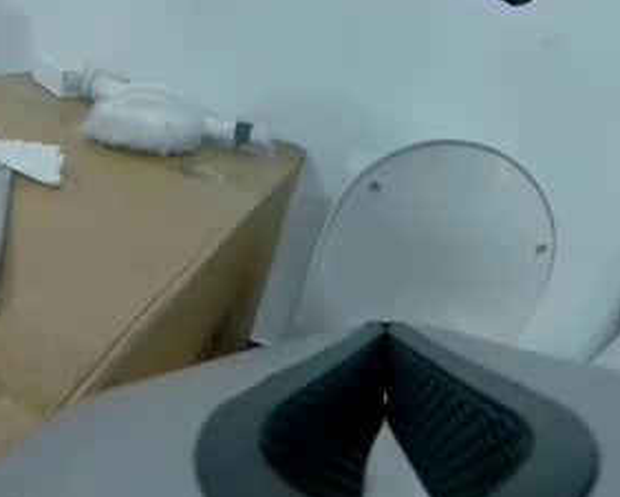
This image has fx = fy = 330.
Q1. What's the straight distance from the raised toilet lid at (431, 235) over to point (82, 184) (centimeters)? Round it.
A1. 45 cm.

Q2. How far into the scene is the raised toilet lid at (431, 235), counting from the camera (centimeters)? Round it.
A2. 45 cm.

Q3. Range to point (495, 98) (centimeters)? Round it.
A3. 52 cm.

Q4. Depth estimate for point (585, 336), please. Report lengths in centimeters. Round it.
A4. 75 cm.

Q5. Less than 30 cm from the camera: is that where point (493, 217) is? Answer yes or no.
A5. No.

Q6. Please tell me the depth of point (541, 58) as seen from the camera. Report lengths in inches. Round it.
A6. 18 in.

